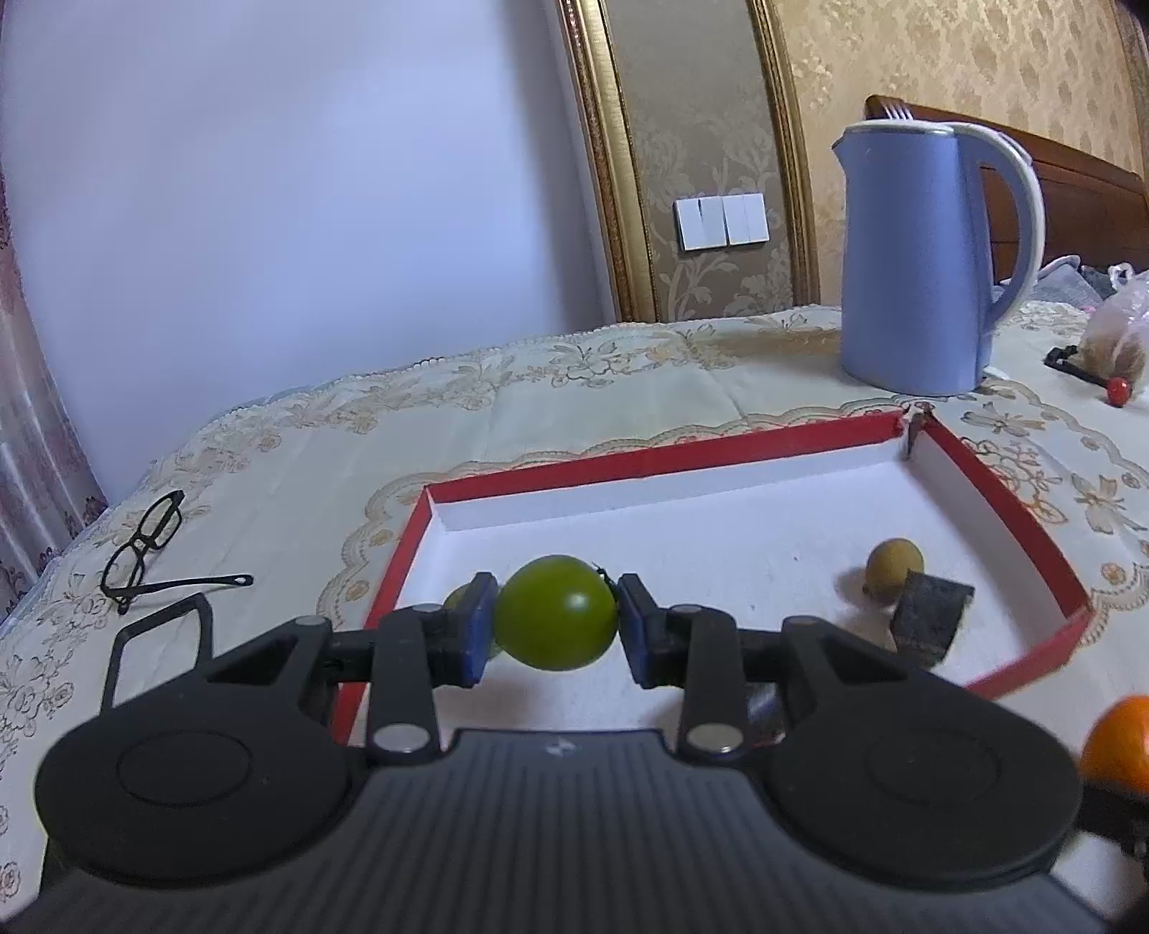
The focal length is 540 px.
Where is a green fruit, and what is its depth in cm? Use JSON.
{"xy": [556, 614], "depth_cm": 12.6}
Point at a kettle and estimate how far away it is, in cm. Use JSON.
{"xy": [919, 310], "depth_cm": 34.8}
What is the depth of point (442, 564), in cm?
30.0
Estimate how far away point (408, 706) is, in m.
0.067
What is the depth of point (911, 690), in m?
0.062
